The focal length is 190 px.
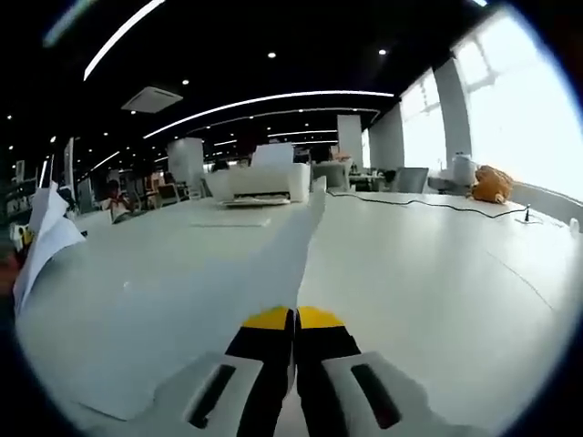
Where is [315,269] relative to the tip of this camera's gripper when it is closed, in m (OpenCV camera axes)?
(0.019, 0.005, 0.111)

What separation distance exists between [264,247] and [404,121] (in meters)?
4.451

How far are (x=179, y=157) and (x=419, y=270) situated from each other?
20.205 feet

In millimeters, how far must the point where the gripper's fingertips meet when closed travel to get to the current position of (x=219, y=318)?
88

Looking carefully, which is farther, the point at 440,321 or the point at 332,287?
the point at 332,287

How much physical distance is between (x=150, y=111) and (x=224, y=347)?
4.211 metres

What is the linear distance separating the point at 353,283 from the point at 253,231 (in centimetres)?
26.3

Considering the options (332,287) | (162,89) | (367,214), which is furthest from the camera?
(162,89)

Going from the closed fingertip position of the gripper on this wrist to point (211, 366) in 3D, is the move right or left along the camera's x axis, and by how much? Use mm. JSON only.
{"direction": "left", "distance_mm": 40}

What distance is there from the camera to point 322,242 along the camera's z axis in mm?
326

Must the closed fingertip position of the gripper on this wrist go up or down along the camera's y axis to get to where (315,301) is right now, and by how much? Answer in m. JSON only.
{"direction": "down", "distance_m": 0.023}

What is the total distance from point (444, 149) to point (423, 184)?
5.995 ft

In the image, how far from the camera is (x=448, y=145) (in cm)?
187.3

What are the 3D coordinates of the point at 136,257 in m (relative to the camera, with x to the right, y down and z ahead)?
(-0.304, 0.069, 0.280)

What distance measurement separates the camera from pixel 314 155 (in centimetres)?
525.7

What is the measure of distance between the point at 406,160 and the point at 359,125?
2030 mm

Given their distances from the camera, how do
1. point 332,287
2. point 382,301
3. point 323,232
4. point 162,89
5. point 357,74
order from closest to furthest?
1. point 382,301
2. point 332,287
3. point 323,232
4. point 162,89
5. point 357,74

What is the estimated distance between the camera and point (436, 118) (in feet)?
6.764

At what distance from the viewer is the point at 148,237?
40.4 cm

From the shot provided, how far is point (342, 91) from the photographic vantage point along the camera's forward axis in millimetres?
3251

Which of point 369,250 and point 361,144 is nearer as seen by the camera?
point 369,250

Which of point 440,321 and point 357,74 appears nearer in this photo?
point 440,321

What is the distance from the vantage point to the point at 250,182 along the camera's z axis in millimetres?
753

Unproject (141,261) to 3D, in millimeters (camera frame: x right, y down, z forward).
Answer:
(-270, 72, 263)

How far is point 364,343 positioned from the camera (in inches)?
4.55

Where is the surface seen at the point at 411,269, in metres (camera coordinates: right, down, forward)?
(0.154, 0.061, 0.208)

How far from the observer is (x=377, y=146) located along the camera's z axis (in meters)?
5.328
